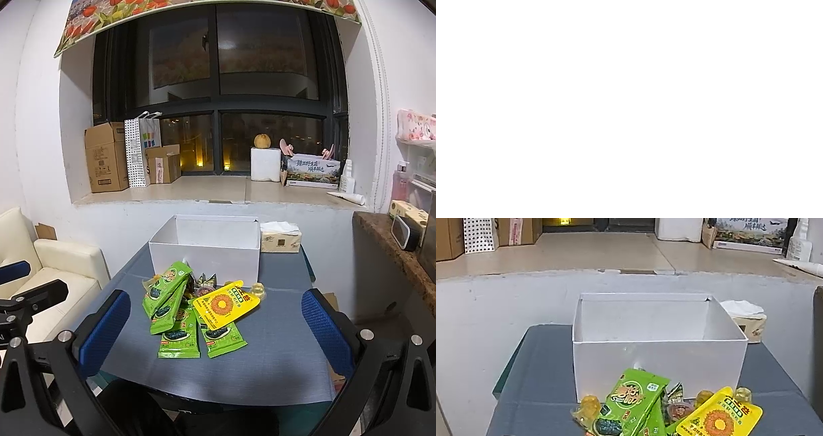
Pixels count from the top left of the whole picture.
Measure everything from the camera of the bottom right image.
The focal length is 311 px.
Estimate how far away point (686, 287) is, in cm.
80.1
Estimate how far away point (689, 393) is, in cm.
53.7
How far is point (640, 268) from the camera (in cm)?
77.3
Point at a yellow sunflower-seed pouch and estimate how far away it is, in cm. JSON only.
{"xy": [720, 425], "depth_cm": 43.1}
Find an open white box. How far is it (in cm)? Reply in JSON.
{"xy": [659, 360], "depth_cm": 49.0}
